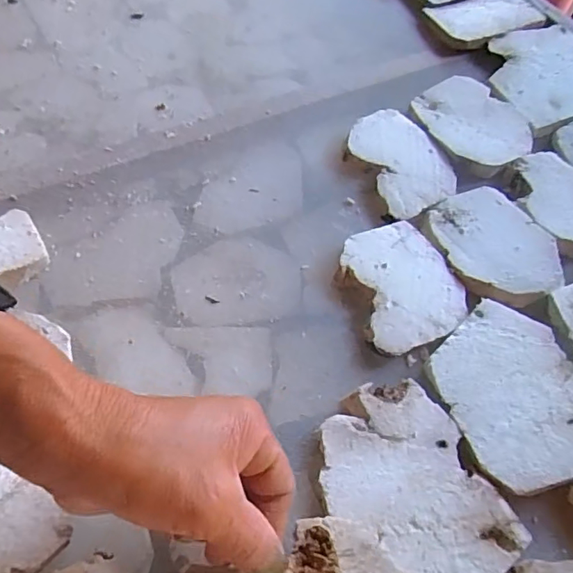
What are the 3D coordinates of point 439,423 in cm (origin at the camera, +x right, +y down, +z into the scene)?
(9.0, 8.0, 29.9)

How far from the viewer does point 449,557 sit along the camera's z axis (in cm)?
26.2

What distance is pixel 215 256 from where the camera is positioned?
408 mm

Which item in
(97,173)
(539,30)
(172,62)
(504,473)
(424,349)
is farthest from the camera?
(172,62)

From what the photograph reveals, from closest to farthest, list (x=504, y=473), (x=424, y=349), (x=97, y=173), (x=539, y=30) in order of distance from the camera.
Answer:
1. (x=504, y=473)
2. (x=424, y=349)
3. (x=97, y=173)
4. (x=539, y=30)

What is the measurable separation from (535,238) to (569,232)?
0.104ft

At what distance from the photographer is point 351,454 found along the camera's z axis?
0.29m

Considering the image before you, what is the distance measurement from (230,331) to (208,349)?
0.02 m

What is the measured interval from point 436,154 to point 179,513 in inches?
13.53

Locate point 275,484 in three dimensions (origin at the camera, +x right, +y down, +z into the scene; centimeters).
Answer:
(-0.5, 9.3, 24.0)

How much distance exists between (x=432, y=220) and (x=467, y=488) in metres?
0.20

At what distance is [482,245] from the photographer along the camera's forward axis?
37.6 centimetres

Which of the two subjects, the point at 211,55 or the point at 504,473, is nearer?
the point at 504,473

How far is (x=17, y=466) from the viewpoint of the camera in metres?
0.21

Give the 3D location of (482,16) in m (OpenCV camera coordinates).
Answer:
(0.196, -0.270, 0.510)

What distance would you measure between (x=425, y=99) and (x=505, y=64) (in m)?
0.09

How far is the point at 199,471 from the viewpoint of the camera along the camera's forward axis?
0.663 feet

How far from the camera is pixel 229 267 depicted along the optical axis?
407 millimetres

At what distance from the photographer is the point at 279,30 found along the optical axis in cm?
57.4

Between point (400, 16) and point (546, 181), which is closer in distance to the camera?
point (546, 181)

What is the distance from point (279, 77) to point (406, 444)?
0.40 meters

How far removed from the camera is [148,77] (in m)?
0.54

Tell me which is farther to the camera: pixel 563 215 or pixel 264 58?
pixel 264 58
